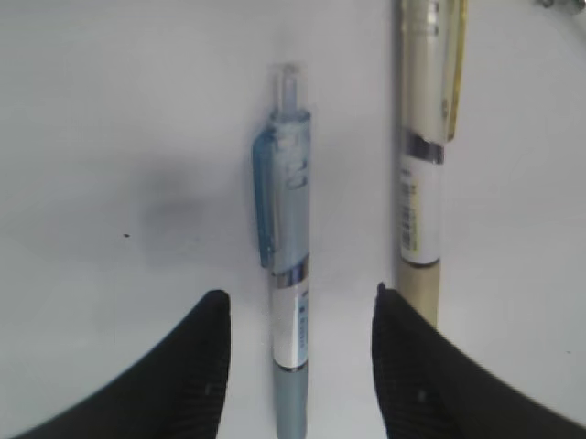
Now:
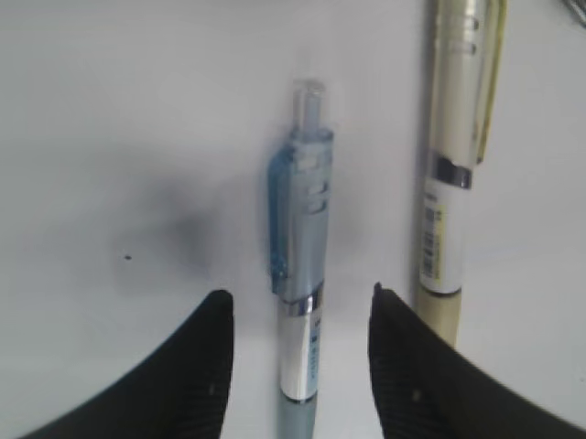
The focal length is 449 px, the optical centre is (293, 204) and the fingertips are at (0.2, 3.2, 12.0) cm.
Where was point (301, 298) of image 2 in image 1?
[289, 270]
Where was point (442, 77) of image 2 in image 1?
[410, 58]
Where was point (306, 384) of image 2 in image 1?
[297, 353]
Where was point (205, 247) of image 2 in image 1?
[200, 225]
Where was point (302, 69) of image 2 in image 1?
[280, 56]
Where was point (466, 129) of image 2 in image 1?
[435, 106]
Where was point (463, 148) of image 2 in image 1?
[433, 125]
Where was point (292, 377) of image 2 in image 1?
[284, 346]
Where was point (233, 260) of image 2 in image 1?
[226, 237]
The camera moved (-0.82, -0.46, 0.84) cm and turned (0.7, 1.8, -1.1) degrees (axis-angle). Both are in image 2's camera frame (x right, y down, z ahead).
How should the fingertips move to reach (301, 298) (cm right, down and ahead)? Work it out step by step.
Match in image 1: (289, 270)
Lens distortion: small
With the camera's turn undone = (289, 270) rotated by (-0.7, -1.8, 1.1) degrees = (274, 275)
Shift in x = 274 - 301 = -27 px
Pixels from centre = 274 - 293 = -19 px
Depth = (focal length * move right - pixels from centre * move ahead) / shift = (449 * (-0.82) - (-19) * 0.84) / (-27) = (-368.18 - (-15.96)) / (-27) = -352.22 / (-27) = 13.0 cm
Right of the camera = (x - centre x) * depth / focal length = (301 - 293) * 13.0 / 449 = 0.2 cm
Down from the camera = (y - centre y) * depth / focal length = (298 - 204) * 13.0 / 449 = 2.7 cm
Offset = (right, down, depth) - fingertips = (0.2, 2.7, 13.0) - (0.2, 3.2, 12.0) = (0.0, -0.5, 1.0) cm
Would the fingertips close on that exact spot? maybe
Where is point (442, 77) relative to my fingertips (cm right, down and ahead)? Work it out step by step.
Match in image 1: (410, 58)
Lens distortion: small
With the camera's turn undone = (410, 58) rotated by (-0.7, -1.8, 1.1) degrees = (397, 67)
Shift in x = 397 - 442 = -45 px
Pixels from centre = 397 - 293 = 104 px
Depth = (focal length * move right - pixels from centre * move ahead) / shift = (449 * (-0.82) - 104 * 0.84) / (-45) = (-368.18 - 87.36) / (-45) = -455.54 / (-45) = 10.1 cm
Right of the camera = (x - centre x) * depth / focal length = (442 - 293) * 10.1 / 449 = 3.4 cm
Down from the camera = (y - centre y) * depth / focal length = (77 - 204) * 10.1 / 449 = -2.9 cm
Offset = (right, down, depth) - fingertips = (3.4, -2.9, 10.1) - (0.2, 3.2, 12.0) = (3.2, -6.1, -1.9) cm
Would the fingertips close on that exact spot? no
